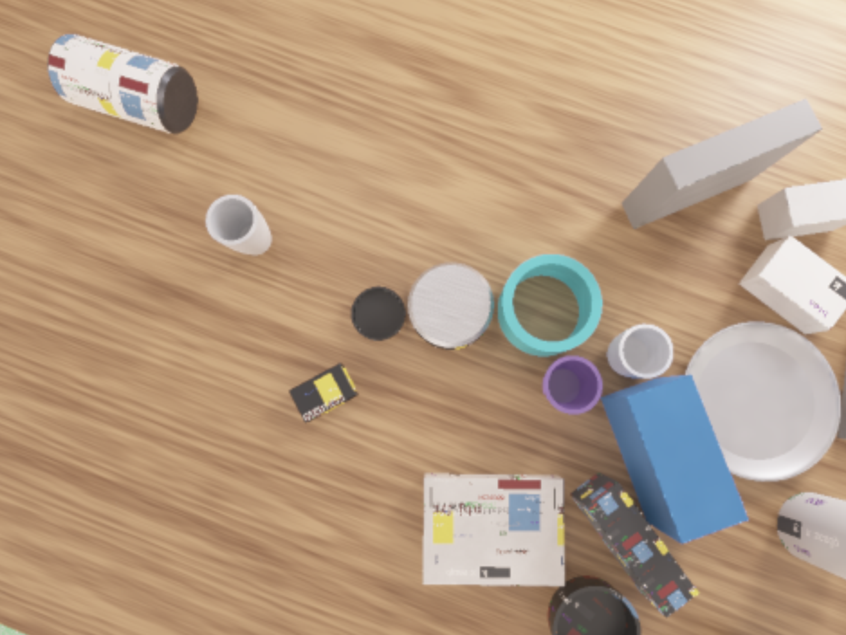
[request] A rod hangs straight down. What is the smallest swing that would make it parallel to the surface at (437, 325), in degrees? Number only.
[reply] 90
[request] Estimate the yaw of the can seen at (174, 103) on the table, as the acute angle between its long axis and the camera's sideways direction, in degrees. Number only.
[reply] 18
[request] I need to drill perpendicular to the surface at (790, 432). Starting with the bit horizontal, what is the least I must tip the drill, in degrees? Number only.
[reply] 90
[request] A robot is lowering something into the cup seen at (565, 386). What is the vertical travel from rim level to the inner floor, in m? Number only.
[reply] 0.041
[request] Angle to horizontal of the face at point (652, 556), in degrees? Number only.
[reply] 0
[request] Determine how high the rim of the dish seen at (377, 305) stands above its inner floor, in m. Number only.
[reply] 0.007
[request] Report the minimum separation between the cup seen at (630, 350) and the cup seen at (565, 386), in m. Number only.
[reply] 0.023
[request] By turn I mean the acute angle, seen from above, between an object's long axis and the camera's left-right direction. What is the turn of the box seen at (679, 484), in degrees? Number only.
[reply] 71
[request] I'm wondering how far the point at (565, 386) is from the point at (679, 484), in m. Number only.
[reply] 0.137
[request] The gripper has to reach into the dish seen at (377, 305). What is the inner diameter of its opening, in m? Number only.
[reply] 0.051
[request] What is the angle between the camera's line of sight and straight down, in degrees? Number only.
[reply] 9
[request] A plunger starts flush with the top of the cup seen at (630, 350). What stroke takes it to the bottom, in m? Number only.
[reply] 0.045
